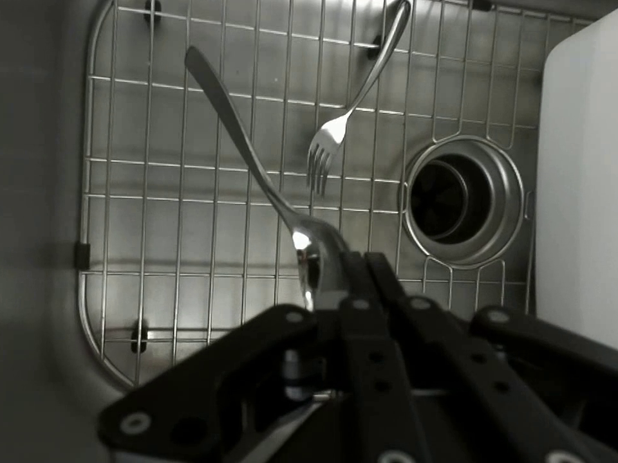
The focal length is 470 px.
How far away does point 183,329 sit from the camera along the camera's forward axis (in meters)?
0.38

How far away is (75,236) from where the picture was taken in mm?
347

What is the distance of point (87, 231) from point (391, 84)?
0.28 m

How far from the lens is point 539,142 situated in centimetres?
43.6

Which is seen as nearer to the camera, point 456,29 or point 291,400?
point 291,400

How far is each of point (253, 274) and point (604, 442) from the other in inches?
12.09

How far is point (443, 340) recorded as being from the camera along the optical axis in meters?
0.10

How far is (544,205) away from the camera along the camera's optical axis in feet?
1.40

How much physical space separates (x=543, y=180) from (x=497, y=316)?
0.35 meters

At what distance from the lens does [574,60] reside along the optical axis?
15.70 inches

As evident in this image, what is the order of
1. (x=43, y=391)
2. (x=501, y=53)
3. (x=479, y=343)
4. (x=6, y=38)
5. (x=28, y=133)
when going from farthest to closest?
(x=501, y=53)
(x=43, y=391)
(x=28, y=133)
(x=6, y=38)
(x=479, y=343)

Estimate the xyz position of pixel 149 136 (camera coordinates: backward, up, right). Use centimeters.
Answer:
(-36.0, 7.5, -12.4)

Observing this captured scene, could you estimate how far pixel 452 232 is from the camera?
0.47 meters

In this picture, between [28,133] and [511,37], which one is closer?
[28,133]

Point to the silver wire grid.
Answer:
(213, 200)

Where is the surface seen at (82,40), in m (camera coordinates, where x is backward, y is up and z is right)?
(-0.338, 0.141, -0.167)

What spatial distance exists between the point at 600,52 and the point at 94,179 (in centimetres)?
39.3

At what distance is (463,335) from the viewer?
0.11m
